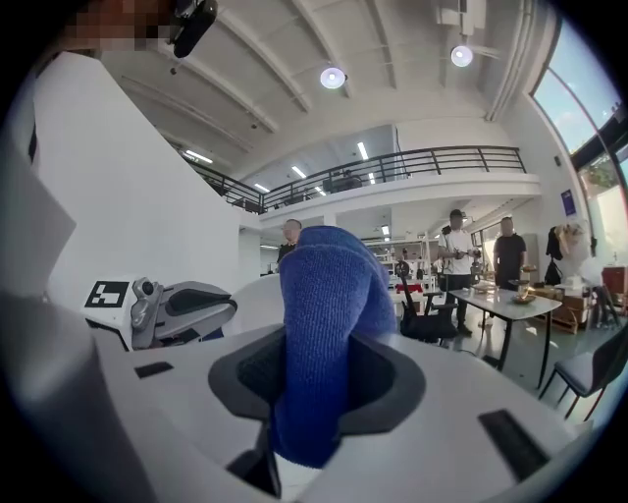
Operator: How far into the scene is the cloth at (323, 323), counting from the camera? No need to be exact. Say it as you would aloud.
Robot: Nine centimetres
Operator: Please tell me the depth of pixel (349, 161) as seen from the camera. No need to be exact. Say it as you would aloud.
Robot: Five hundred sixty-eight centimetres
